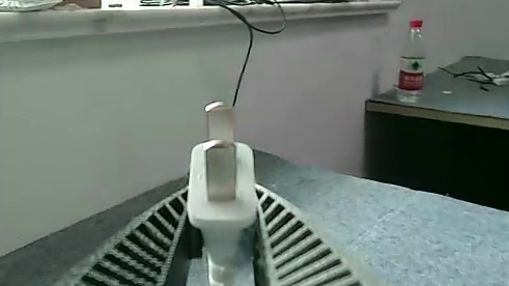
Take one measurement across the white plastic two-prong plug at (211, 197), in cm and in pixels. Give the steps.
True span ≈ 1.7 cm
Edge pixels: (188, 197), (256, 197)
Apparent span = 256 - 188 = 68 px
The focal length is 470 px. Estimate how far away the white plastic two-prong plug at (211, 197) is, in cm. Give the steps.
Distance from the camera = focal length * true span / apparent span = 470 * 1.7 / 68 = 11.8 cm
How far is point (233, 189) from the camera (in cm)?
11.6
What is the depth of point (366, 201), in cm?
66.8
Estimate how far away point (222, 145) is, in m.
0.113
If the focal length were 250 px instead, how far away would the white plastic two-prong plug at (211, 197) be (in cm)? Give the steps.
Distance from the camera = focal length * true span / apparent span = 250 * 1.7 / 68 = 6.2 cm
